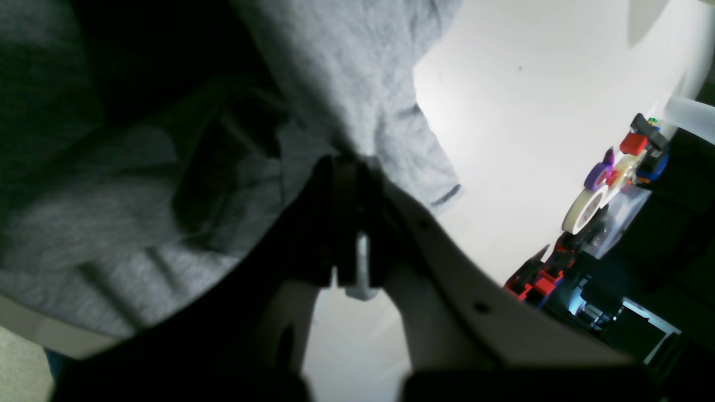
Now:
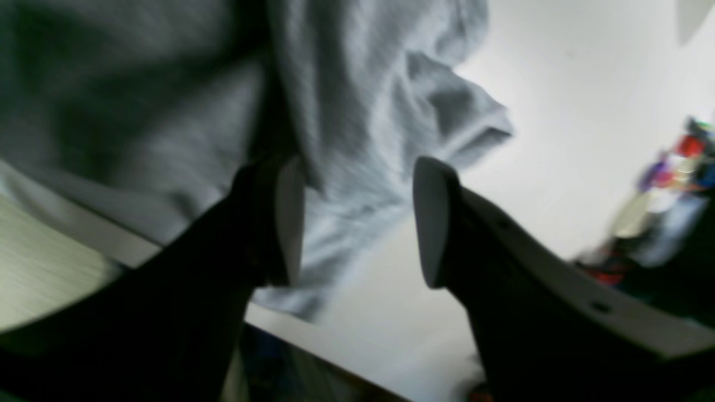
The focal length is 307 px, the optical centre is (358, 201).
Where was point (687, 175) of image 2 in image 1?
[634, 170]
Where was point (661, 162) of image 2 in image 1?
[610, 161]
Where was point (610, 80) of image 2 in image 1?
[560, 87]
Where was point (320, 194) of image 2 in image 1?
hidden
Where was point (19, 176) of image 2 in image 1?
out of view
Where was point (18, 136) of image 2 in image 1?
out of view
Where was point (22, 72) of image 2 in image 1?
out of view
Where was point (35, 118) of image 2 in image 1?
out of view
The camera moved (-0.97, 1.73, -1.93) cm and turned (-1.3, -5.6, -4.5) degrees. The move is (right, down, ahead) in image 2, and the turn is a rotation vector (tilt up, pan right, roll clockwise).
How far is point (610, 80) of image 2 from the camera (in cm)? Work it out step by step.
In image 1: (560, 87)
Lens distortion: small
Corrected for the turn = (560, 87) rotated by (1.3, 5.6, 4.5) degrees = (618, 89)
Disparity in y = 89 - 80 = 9 px, too small to triangulate
Depth by eye ≈ 32.4 cm
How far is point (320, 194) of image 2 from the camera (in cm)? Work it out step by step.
In image 1: hidden, so can't triangulate
Depth by eye ≈ 20.3 cm
